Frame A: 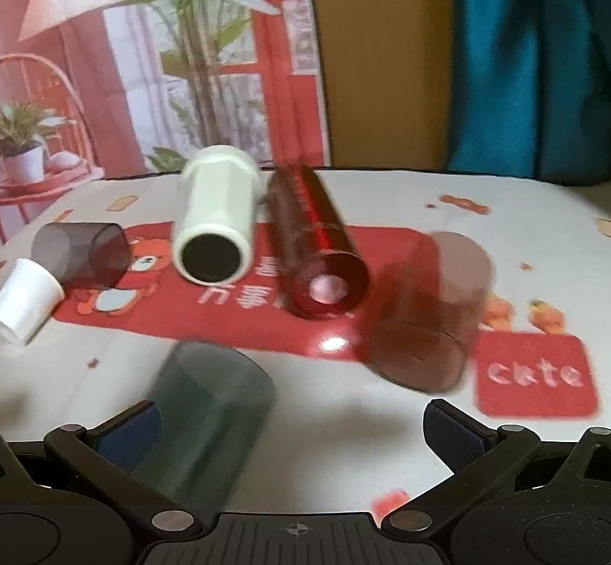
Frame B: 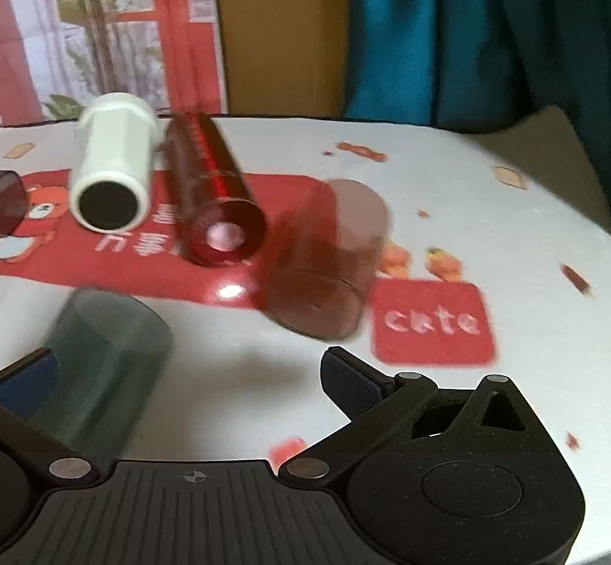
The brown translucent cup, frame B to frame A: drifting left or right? right
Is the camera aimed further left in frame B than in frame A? no
